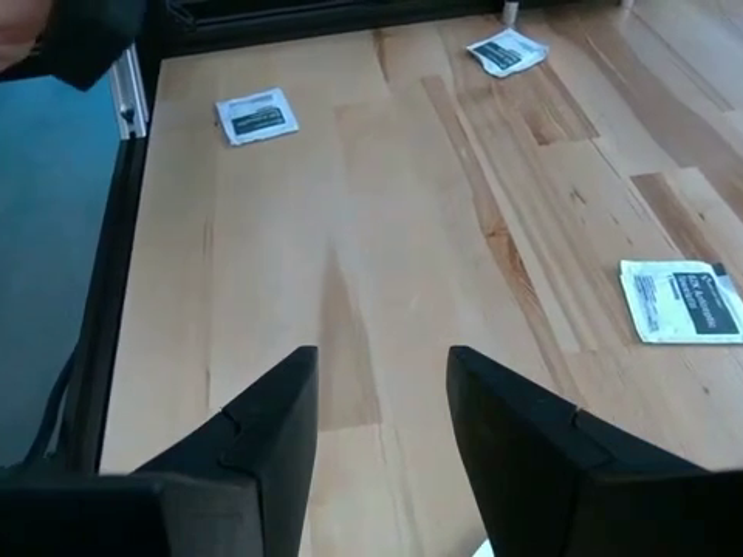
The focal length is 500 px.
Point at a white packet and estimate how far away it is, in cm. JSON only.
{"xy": [689, 310], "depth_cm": 25.3}
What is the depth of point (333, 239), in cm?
29.9
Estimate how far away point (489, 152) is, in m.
0.33
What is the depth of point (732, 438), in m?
0.21
